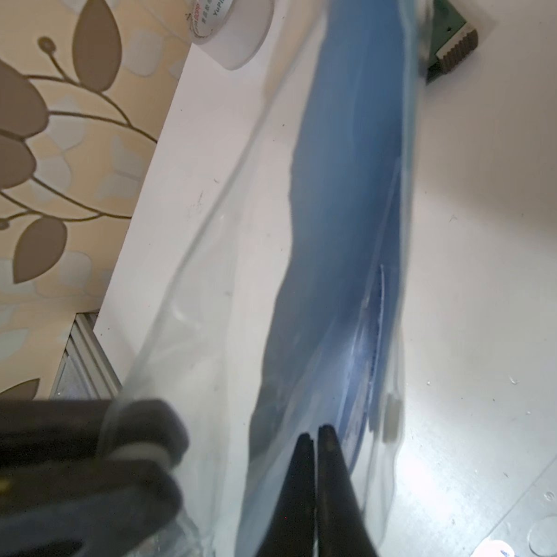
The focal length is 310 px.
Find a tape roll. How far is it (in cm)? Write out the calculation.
Position in the image: (229, 24)
Opposite edges: (190, 34), (266, 34)
Span in the image = 266 - 190 = 76 px
Real span: about 8.7 cm
Depth = focal length * real span / span in the image = 310 * 8.7 / 76 = 35.5 cm
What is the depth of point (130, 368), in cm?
45.3
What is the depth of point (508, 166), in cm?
20.7
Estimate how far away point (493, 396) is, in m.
0.200
